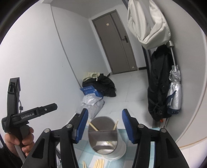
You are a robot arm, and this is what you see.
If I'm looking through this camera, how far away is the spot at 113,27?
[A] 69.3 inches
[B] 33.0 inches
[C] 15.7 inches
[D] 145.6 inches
[A] 69.3 inches

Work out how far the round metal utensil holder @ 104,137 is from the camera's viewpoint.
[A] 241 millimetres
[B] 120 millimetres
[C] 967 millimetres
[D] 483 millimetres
[A] 241 millimetres

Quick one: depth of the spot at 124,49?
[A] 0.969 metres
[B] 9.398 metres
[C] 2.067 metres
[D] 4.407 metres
[C] 2.067 metres

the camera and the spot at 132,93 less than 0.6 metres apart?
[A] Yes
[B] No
[B] No

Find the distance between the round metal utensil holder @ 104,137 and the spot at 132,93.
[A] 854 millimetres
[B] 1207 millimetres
[B] 1207 millimetres

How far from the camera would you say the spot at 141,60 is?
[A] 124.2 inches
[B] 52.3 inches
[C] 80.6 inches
[C] 80.6 inches

